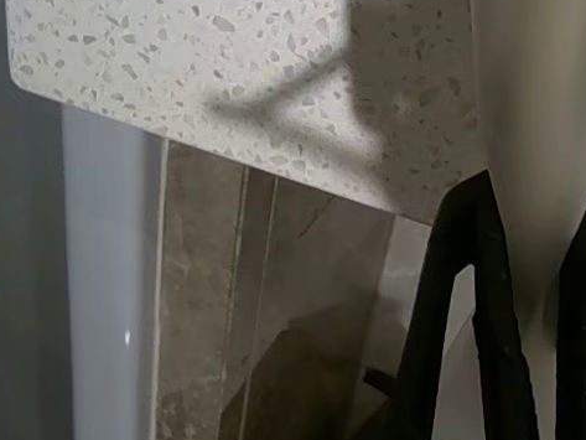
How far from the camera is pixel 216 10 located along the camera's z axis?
25.5cm

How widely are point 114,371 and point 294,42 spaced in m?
0.548

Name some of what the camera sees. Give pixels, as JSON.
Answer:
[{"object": "long pale toothbrush packet", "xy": [572, 8]}]

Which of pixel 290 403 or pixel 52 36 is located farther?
pixel 290 403

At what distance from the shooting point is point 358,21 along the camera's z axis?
0.236 m

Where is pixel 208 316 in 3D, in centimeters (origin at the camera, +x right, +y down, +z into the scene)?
(-6.6, 8.1, 69.7)

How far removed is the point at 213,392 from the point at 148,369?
2.35 inches

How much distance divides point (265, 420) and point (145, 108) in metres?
0.697

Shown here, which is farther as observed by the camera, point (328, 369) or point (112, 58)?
point (328, 369)

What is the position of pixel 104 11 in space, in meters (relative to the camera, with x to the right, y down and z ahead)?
(-0.057, -0.065, 0.271)

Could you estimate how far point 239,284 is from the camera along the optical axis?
68.2 centimetres

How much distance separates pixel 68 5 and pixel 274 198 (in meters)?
0.424

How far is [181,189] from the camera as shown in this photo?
25.24 inches

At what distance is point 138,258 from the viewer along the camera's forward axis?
0.671m

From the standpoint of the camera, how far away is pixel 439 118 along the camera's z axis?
0.240m

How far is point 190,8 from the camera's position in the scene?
0.258m

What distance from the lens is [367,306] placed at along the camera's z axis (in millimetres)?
1368

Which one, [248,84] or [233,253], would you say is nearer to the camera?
[248,84]
